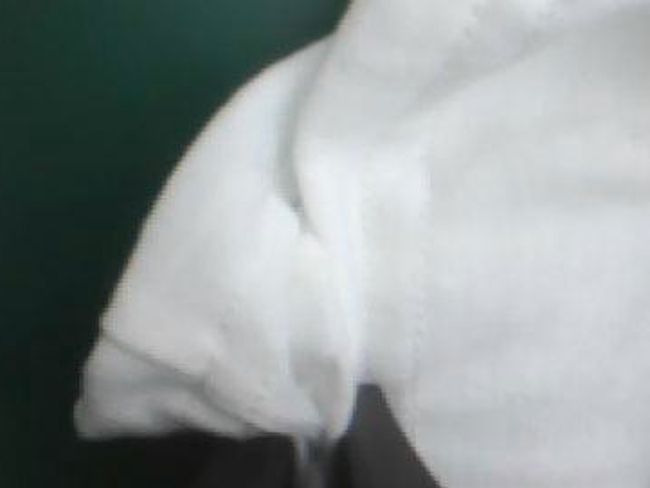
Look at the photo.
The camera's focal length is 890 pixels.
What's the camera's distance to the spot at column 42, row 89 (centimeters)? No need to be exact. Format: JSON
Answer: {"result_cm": 10}
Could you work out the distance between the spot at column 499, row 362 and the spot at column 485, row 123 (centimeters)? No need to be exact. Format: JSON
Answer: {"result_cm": 3}
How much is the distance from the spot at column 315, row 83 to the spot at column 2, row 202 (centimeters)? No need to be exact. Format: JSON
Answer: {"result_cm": 4}
